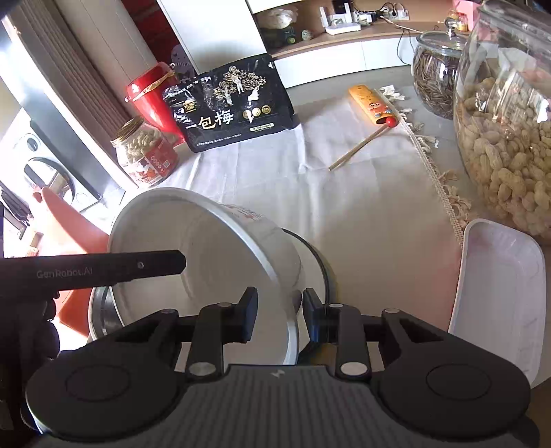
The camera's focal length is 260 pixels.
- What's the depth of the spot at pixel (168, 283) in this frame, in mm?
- ~176 mm.
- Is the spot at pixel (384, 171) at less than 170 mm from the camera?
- No.
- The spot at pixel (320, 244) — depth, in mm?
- ~316 mm.
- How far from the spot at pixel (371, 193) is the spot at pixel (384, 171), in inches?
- ~1.9 in.
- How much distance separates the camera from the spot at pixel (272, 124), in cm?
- ~46.3 cm.
